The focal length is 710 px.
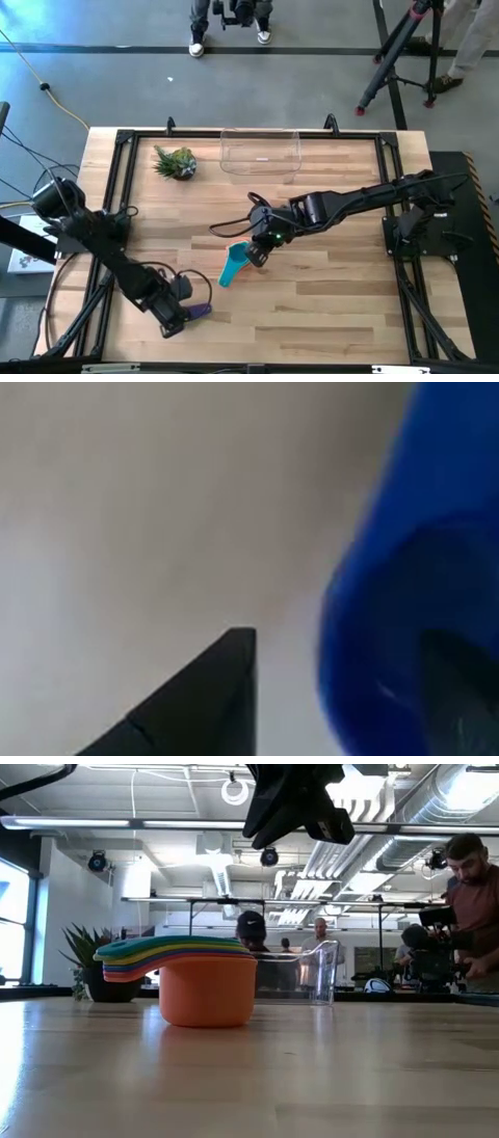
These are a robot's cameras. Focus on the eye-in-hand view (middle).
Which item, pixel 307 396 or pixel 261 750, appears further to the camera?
pixel 261 750

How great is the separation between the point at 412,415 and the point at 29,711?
0.271 ft

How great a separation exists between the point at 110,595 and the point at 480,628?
0.207ft

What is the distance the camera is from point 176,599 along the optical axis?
0.407ft

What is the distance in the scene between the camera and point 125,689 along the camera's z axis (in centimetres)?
12.9

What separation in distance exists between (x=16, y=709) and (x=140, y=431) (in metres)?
0.054

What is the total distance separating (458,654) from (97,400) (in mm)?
66

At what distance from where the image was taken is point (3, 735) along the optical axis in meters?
0.129

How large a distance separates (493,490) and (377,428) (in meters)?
0.022

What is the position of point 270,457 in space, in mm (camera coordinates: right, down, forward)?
(4, -19, 117)

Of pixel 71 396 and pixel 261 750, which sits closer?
pixel 71 396

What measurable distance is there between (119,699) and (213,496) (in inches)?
1.62

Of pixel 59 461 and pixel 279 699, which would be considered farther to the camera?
pixel 279 699

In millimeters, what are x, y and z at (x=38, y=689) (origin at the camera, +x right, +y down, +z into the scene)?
(-37, 21, 126)

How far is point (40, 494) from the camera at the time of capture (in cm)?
11.4

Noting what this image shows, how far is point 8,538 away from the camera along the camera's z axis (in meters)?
0.116

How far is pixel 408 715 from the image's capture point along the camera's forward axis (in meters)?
0.118

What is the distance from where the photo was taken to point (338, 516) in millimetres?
123

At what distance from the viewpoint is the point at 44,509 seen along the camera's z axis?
11.5cm

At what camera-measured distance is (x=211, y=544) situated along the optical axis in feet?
0.398

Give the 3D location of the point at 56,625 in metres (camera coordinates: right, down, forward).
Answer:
(-0.033, 0.010, 0.123)
